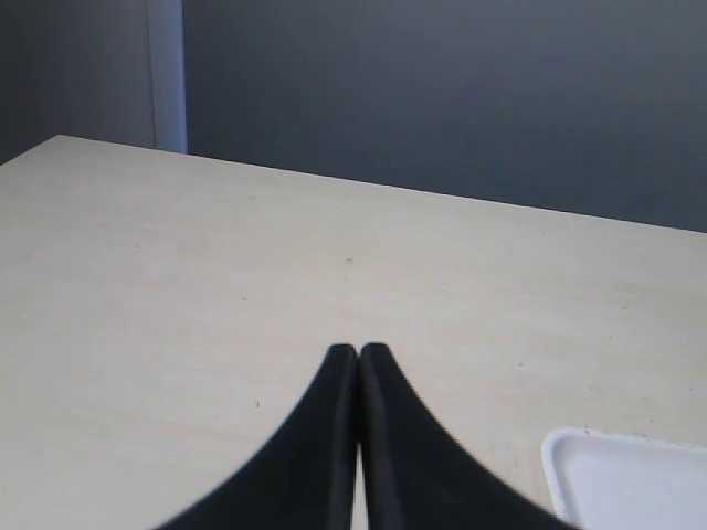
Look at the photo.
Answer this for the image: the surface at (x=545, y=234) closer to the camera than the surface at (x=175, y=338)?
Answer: no
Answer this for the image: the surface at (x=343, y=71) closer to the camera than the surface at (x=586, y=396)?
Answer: no
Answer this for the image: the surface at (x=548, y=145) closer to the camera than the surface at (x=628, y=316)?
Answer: no
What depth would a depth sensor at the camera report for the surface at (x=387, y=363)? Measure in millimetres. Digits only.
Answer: 102
